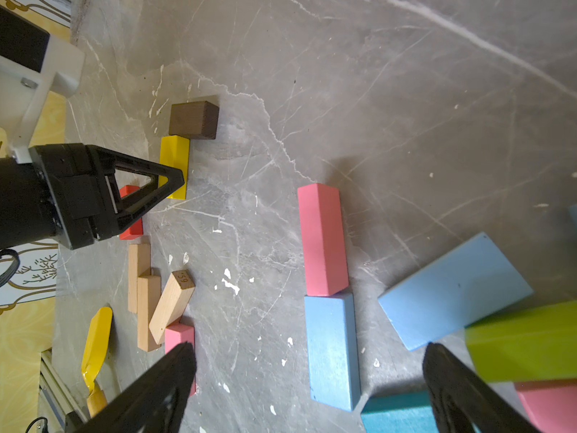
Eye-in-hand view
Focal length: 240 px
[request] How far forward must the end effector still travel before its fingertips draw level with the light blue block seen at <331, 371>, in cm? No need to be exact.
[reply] 3
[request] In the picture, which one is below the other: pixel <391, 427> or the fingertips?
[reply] Pixel <391, 427>.
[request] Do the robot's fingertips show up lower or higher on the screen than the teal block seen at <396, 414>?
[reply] Higher.
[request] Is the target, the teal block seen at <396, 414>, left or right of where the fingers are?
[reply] right
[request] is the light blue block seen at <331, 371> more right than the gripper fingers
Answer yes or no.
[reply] Yes.
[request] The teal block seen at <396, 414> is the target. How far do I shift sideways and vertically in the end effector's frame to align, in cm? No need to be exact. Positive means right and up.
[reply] (5, -5)
